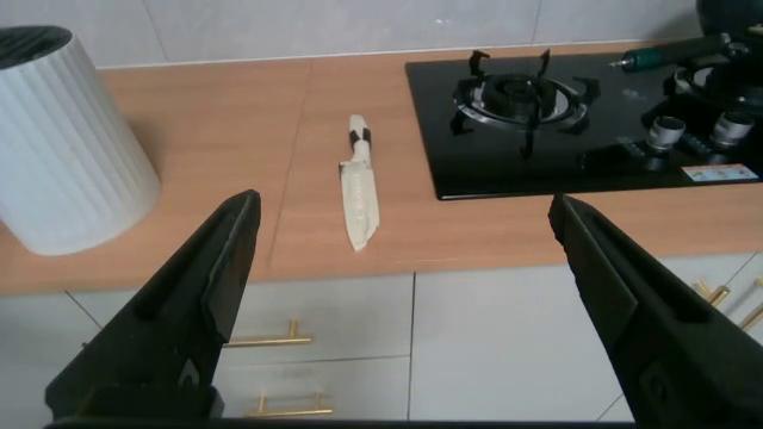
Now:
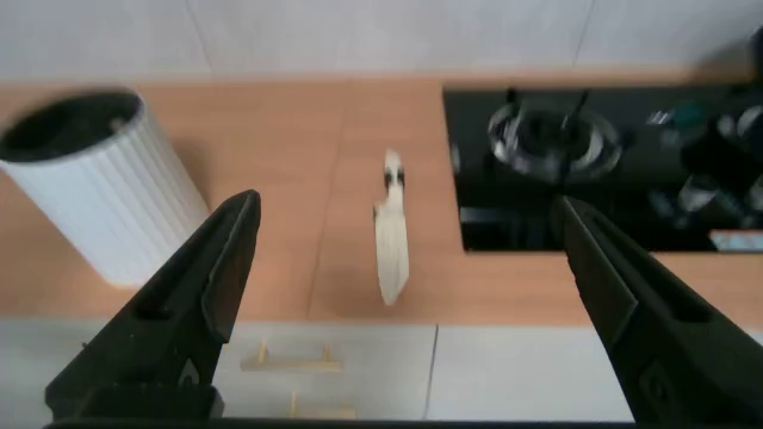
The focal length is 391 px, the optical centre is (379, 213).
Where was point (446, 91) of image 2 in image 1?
[409, 64]
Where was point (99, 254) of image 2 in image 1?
[19, 204]
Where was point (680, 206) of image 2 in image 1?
[650, 146]
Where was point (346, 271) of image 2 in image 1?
[310, 223]
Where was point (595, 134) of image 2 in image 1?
[560, 91]
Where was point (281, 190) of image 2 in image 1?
[239, 155]
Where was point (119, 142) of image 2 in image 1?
[36, 61]
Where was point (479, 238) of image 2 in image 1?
[452, 185]
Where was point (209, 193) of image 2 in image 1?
[160, 166]
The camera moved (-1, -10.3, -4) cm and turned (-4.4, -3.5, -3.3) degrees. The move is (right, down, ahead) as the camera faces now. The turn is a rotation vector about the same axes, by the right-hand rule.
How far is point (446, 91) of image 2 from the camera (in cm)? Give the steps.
In image 1: (409, 64)
Lens distortion: small
Corrected for the turn = (409, 64) rotated by (4.4, 3.5, 3.3) degrees = (444, 30)
Disparity in y = 30 - 91 = -61 px
Pixels from centre = 30 - 213 = -183 px
Depth = (focal length * move down - pixels from centre * move ahead) / disparity = (391 * (-10.3) - (-183) * (-4)) / (-61) = (-4027.3 - 732) / (-61) = -4759.3 / (-61) = 78.0 cm
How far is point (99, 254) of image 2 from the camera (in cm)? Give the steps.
In image 1: (19, 204)
Lens distortion: small
Corrected for the turn = (19, 204) rotated by (4.4, 3.5, 3.3) degrees = (61, 156)
Disparity in y = 156 - 254 = -98 px
Pixels from centre = 156 - 213 = -57 px
Depth = (focal length * move down - pixels from centre * move ahead) / disparity = (391 * (-10.3) - (-57) * (-4)) / (-98) = (-4027.3 - 228) / (-98) = -4255.3 / (-98) = 43.4 cm
